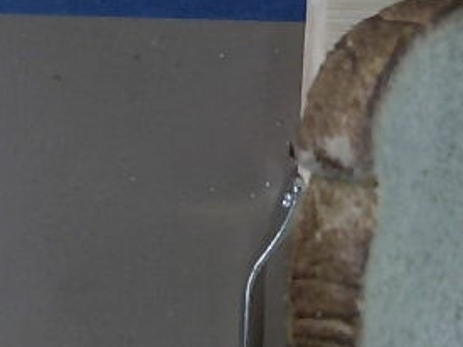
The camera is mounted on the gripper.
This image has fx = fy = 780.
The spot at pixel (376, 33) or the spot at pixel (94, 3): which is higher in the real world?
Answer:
The spot at pixel (376, 33) is higher.
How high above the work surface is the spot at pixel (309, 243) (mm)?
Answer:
Its height is 95mm.
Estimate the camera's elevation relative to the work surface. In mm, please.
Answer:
The camera is at 239mm.
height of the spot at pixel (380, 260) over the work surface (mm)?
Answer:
It's 99mm up.
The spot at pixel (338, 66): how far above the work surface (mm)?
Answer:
It's 86mm up.
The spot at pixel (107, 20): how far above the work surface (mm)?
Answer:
Its height is 0mm.
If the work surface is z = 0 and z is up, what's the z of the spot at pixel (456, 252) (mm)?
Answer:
It's 82mm up.
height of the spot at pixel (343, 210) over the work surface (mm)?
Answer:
It's 97mm up.
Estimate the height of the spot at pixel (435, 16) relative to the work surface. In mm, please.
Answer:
It's 82mm up.
